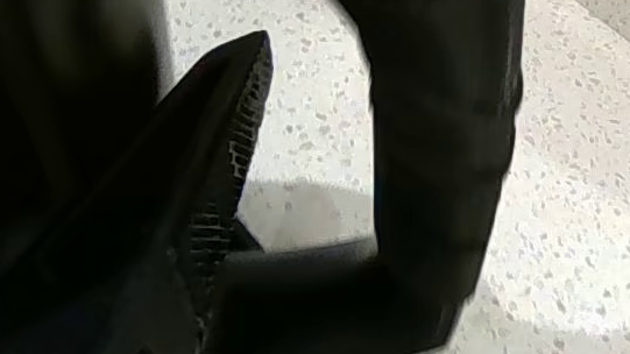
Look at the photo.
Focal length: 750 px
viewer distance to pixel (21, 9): 8.7 centimetres
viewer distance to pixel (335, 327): 15.9 centimetres
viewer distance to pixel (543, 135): 29.4 centimetres
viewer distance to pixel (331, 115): 28.7 centimetres
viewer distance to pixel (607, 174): 28.6 centimetres
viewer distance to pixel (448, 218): 12.3 centimetres
